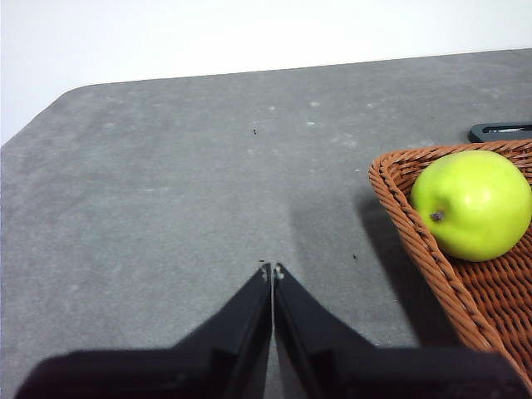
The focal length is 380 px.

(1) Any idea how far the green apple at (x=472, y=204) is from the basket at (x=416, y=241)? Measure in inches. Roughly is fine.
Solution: 2 inches.
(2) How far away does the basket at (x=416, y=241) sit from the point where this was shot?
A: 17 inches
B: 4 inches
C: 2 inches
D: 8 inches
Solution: D
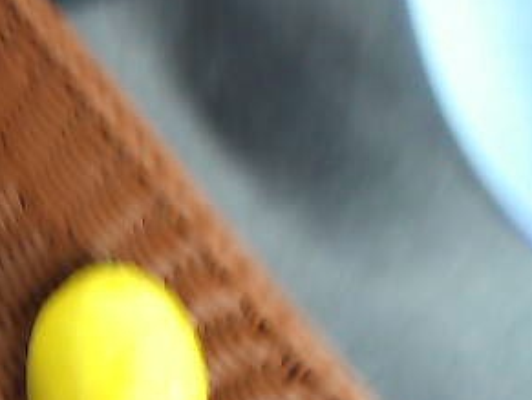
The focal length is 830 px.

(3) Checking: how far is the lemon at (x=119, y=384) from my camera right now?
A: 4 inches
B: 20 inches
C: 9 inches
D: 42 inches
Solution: C
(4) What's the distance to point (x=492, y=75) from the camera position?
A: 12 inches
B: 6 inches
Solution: A
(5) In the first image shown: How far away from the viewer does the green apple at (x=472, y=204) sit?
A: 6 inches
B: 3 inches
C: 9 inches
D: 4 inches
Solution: C
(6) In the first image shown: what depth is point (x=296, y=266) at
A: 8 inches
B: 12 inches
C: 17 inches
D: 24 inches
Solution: B
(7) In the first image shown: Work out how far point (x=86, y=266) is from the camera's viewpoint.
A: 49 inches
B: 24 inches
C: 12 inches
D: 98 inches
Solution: C
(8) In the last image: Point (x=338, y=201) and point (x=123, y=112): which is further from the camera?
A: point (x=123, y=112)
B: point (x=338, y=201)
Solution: B
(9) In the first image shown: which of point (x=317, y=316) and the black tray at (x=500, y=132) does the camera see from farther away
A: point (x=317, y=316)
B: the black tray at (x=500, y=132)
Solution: B
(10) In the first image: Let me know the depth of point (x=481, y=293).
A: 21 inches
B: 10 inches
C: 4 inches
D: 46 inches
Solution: B
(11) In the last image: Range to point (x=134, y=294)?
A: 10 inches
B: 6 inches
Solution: A
